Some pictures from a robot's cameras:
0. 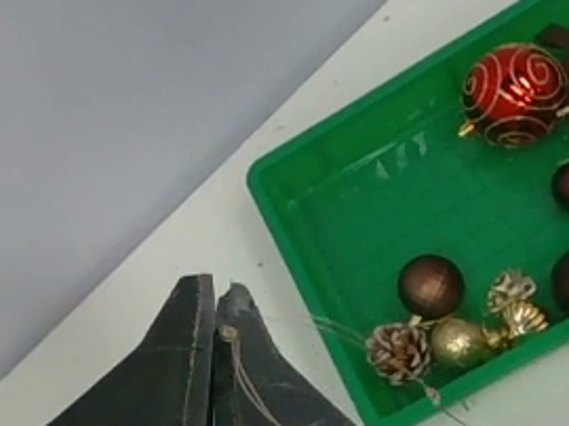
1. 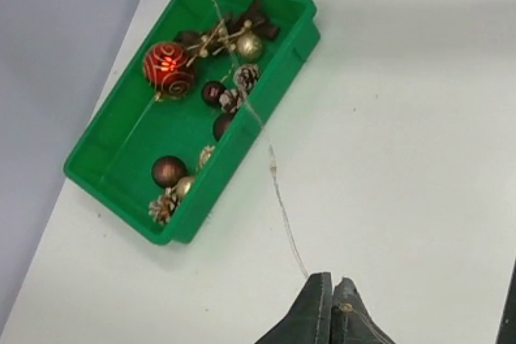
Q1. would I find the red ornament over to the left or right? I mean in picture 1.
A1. left

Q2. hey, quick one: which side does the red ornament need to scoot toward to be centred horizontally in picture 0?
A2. left

